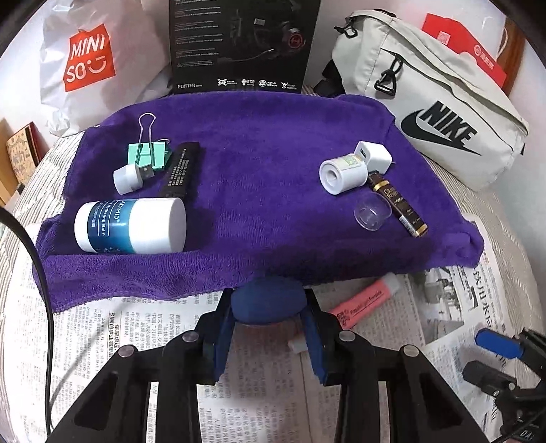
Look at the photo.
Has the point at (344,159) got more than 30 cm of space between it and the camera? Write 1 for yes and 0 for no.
0
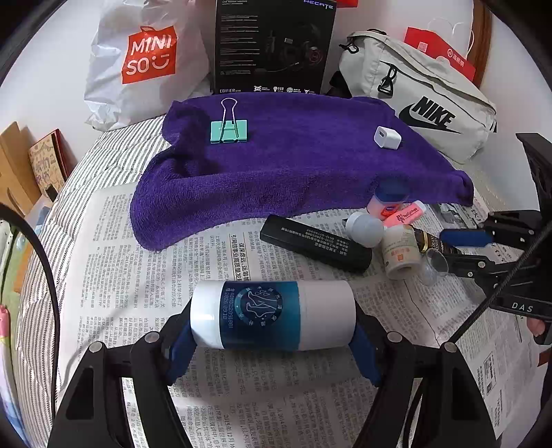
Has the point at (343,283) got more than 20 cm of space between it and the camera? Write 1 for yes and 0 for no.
0
